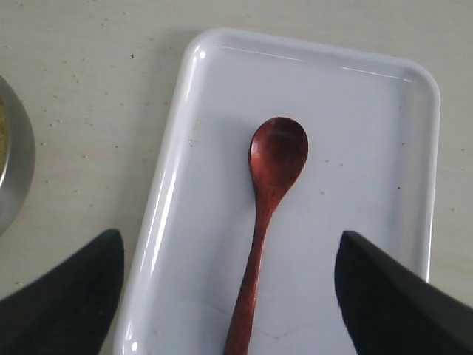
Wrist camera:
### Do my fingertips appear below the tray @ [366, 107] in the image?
Yes

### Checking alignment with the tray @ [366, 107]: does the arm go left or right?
Right

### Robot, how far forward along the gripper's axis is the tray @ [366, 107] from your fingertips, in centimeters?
19cm

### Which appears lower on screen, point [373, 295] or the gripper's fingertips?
Point [373, 295]

